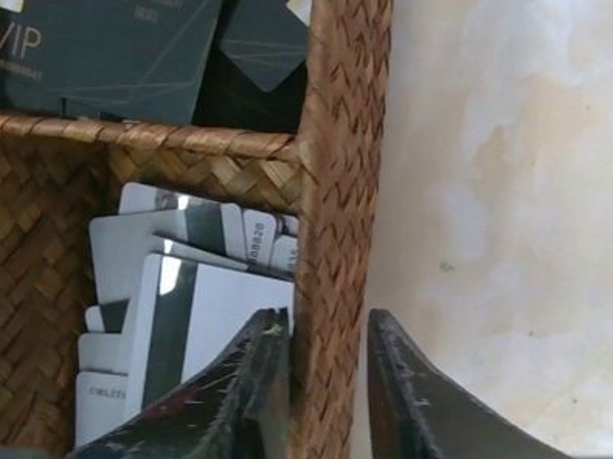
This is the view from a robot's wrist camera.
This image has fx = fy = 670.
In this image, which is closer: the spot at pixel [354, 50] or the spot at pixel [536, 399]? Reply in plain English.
The nearer one is the spot at pixel [354, 50].

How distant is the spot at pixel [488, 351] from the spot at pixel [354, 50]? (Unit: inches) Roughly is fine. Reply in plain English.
About 4in apart.

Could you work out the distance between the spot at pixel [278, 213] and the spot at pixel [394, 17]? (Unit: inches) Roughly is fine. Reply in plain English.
3in

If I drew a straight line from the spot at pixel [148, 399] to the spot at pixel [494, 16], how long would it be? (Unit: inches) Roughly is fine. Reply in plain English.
The distance is about 6in.

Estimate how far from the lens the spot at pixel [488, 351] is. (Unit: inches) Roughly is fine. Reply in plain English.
8in from the camera.

